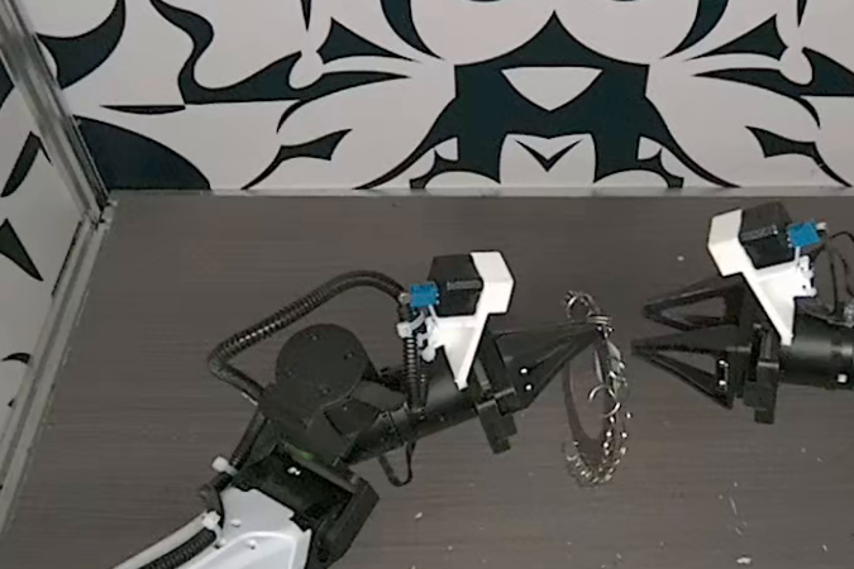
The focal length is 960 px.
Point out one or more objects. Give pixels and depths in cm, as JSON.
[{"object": "silver keyring with keys", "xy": [645, 483], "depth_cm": 97.3}]
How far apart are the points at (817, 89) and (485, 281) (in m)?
0.73
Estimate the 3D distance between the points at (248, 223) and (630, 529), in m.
0.64
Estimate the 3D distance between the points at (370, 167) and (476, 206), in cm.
14.7
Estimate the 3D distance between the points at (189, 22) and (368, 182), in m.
0.30
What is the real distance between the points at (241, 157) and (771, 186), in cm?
68.9
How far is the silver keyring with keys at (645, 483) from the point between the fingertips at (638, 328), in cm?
33.4
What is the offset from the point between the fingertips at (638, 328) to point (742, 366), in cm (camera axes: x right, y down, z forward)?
6.0, 2.3, -5.9
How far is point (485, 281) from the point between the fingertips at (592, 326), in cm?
12.1
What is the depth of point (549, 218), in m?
1.24
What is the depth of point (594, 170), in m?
1.25
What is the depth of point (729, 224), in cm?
60.9
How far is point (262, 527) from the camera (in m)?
0.58
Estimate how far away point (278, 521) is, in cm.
58.7
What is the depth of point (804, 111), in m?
1.19
